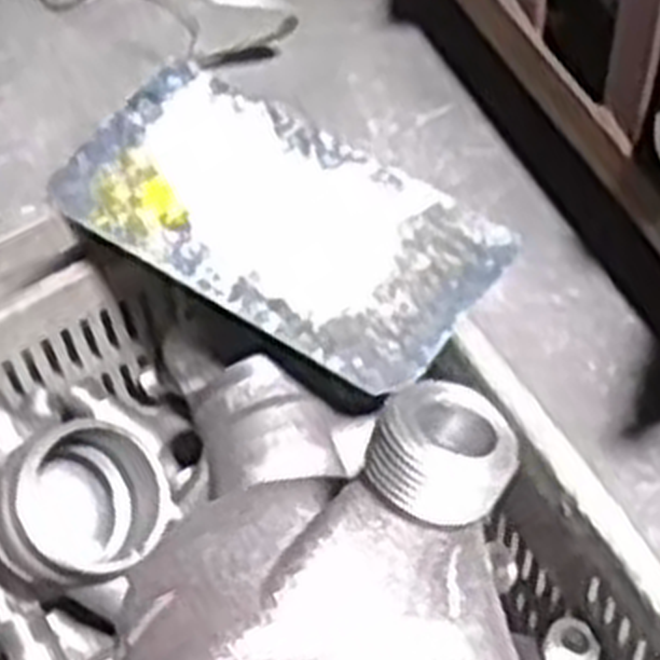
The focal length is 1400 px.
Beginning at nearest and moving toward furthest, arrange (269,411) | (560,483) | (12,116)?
(560,483) < (269,411) < (12,116)

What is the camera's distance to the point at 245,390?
731mm

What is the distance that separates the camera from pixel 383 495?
0.249 meters

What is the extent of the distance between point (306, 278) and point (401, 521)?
0.474 meters

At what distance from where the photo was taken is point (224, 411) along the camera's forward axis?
72.5 centimetres

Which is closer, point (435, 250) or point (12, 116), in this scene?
point (435, 250)

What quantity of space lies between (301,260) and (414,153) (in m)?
0.417

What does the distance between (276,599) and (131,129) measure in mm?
562

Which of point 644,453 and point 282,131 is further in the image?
point 644,453

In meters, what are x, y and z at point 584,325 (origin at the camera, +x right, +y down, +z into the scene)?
(0.185, -0.003, 1.027)

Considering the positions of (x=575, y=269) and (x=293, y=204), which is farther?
(x=575, y=269)

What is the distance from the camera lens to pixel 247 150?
772 mm

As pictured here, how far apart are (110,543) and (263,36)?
0.556 meters

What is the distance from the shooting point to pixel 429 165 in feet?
3.663

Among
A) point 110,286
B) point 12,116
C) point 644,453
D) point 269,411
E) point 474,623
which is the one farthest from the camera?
point 12,116

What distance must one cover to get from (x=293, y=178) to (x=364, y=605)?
523mm

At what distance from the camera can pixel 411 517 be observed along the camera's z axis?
0.809 feet

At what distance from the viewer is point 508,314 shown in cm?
103.5

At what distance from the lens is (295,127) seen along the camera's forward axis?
0.777m

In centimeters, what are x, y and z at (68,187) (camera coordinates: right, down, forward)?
(-14.1, -7.6, 76.2)

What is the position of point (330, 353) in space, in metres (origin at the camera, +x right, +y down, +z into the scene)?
(0.000, 0.012, 0.693)

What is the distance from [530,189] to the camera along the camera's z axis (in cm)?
109.0

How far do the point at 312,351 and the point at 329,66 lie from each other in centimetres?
54.0
